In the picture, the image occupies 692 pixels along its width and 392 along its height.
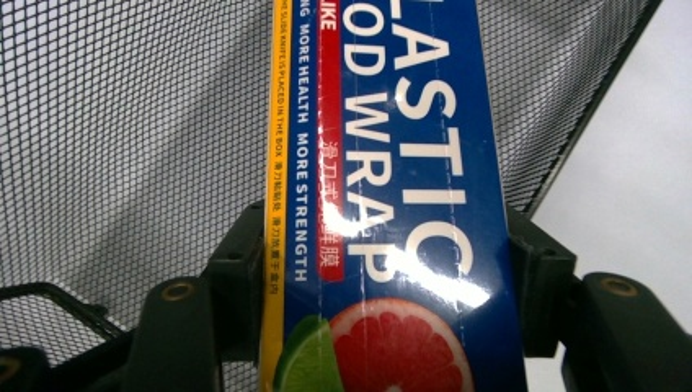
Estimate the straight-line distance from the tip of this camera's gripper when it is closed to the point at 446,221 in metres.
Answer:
0.035

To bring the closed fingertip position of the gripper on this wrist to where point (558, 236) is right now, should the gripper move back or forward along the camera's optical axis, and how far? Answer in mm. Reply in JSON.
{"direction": "forward", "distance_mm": 73}

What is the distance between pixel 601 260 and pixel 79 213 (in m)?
0.284

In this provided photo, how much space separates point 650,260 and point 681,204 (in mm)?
34

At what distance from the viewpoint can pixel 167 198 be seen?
0.646 ft

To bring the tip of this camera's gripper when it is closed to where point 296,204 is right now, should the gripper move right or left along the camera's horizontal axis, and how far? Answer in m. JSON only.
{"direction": "left", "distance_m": 0.020}

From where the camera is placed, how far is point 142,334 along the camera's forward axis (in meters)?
0.056

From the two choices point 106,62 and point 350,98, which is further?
point 106,62

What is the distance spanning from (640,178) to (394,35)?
174 mm

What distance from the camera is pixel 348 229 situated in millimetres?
80

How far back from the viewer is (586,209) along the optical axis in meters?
0.186

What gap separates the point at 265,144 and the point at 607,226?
188 mm

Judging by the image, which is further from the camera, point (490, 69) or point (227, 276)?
point (490, 69)

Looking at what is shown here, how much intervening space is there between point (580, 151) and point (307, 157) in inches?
6.73

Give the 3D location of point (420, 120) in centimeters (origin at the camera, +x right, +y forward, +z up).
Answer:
(1.8, 8.8, 1.9)

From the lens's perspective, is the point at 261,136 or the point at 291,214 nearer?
the point at 291,214

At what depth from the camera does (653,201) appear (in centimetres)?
18.5

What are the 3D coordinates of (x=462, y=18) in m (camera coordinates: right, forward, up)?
(0.032, 0.097, 0.049)

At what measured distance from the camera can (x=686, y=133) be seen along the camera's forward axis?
18.8 cm

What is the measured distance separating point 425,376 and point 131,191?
190 mm

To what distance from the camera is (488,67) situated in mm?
193

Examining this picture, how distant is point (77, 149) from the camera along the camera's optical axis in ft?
0.658

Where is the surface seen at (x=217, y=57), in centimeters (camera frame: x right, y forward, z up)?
(-7.3, 20.3, 7.9)

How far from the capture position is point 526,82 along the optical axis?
7.59 inches

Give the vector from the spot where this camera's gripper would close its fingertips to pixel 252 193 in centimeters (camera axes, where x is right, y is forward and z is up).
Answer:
(-6.0, 8.4, 0.8)
